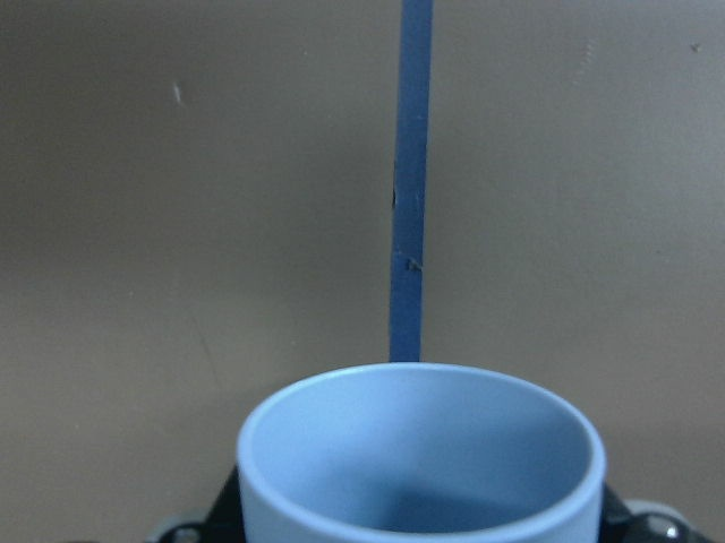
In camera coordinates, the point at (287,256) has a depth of 16.5 centimeters.
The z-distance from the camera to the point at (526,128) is 16.8 centimeters.
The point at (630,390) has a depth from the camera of 16.9 centimeters.
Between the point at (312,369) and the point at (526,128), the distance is 10.3 centimeters.
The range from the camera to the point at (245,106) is 16.5 centimeters.
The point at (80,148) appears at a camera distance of 16.3 centimeters.
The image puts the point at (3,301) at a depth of 16.2 centimeters.
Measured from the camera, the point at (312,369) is 16.5 centimeters away.
